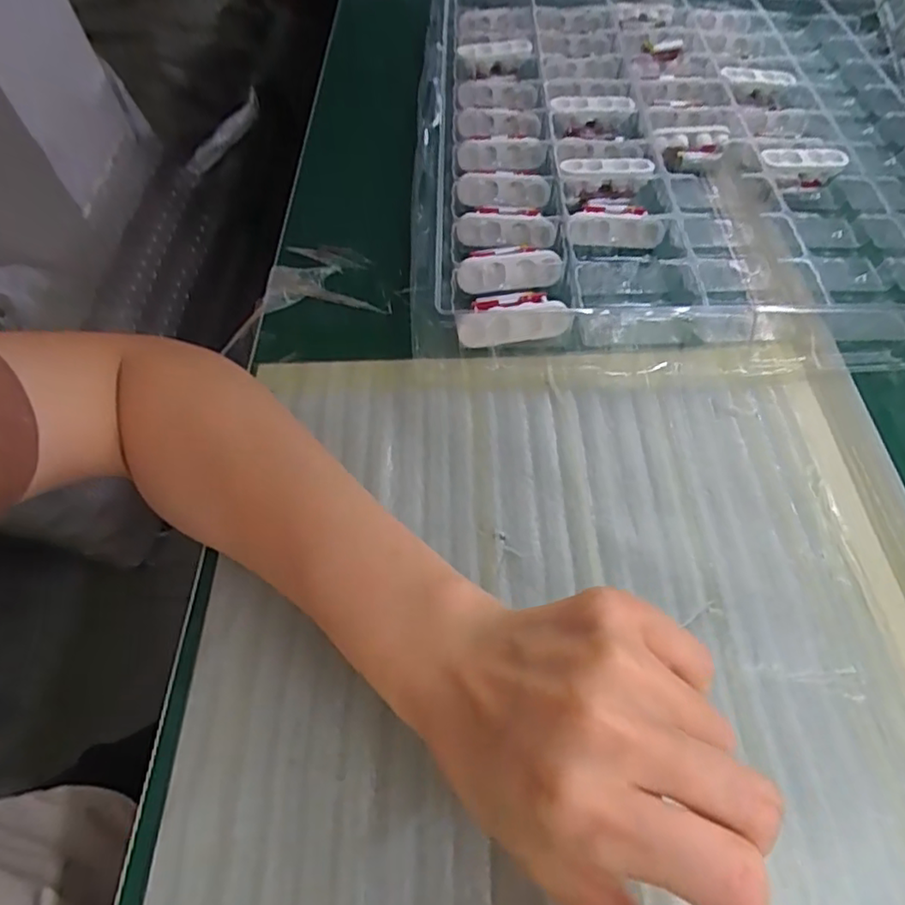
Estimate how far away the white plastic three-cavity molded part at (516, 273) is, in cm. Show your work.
Opposite edges: (454, 278), (564, 266)
True size ≈ 6.5 cm
Size in the image = √((564 − 454)² + (278 − 266)²) = 111 px
Focal length ≈ 620 px
Depth = focal length × true size ÷ size in the image = 620 × 6.5 ÷ 111 = 36.3 cm
